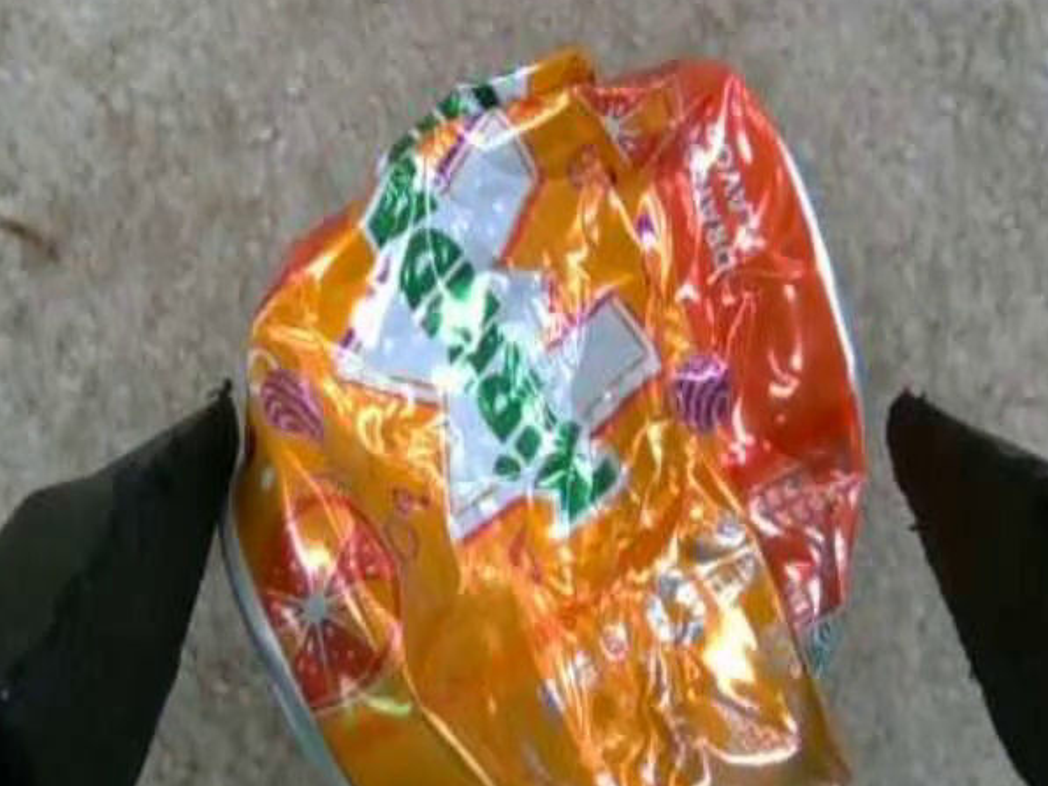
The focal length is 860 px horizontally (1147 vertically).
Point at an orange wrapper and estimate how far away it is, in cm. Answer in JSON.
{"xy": [547, 498], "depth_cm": 10.5}
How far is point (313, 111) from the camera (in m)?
0.15
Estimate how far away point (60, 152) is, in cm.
15.3
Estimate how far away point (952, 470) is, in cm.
11.3
